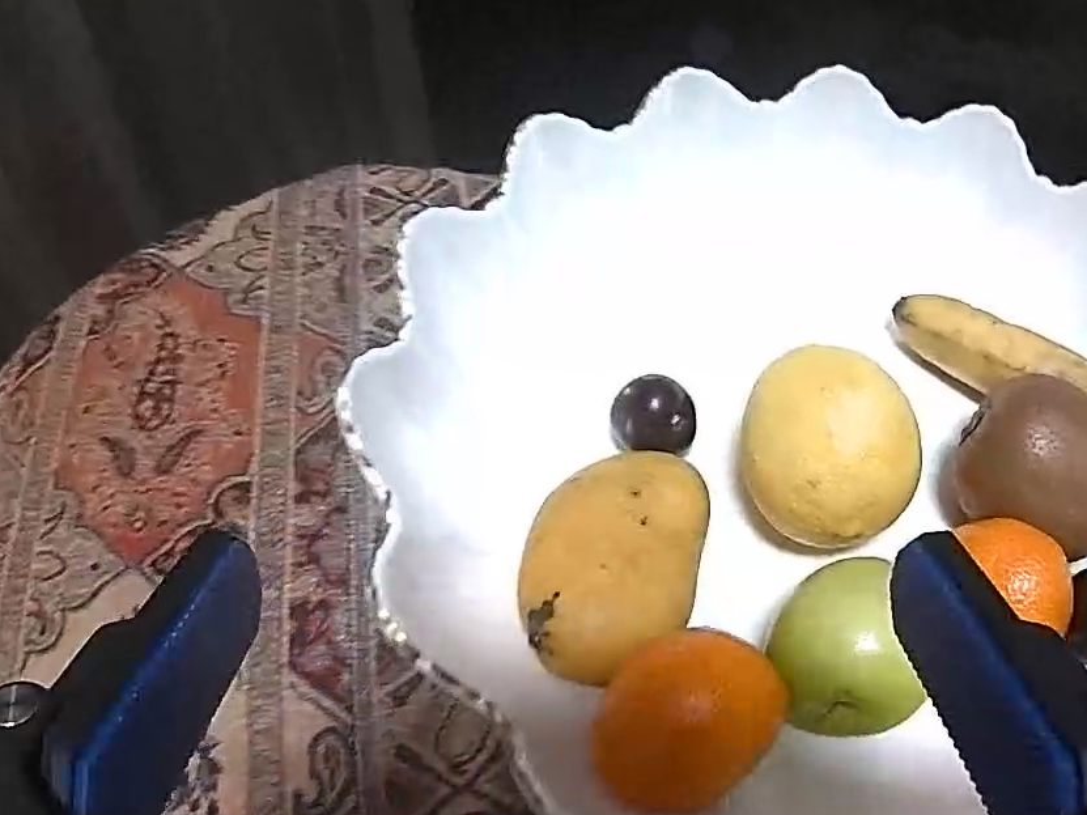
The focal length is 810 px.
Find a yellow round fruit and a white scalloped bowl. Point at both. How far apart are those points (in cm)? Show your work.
Yellow round fruit: at (828, 442), depth: about 20.6 cm
White scalloped bowl: at (690, 242), depth: about 29.5 cm
Gap in the image plane: about 6.6 cm
Depth gap = 29.5 - 20.6 = 8.9 cm
Straight-line distance = sqrt(gap in the image plane^2 + depth gap^2) = sqrt(6.6^2 + 8.9^2) = 11.1 cm
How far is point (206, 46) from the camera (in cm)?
43.0
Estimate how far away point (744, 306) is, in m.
0.29
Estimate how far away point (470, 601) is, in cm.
19.3
